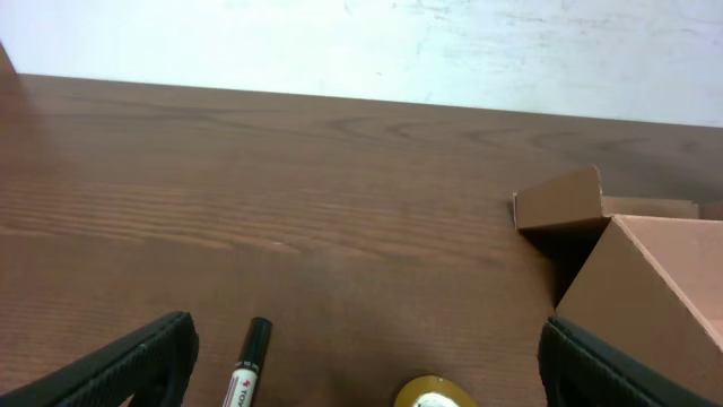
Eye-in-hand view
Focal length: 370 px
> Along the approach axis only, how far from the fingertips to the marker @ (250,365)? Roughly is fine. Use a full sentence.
Along the gripper's pointing direction, the marker @ (250,365) lies ahead of the fingertips by 9 centimeters.
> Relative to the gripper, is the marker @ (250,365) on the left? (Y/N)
Y
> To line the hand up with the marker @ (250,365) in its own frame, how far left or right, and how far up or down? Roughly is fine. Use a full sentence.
The in-plane displacement from the gripper axis to the marker @ (250,365) amounts to 7 centimeters left and 12 centimeters down.
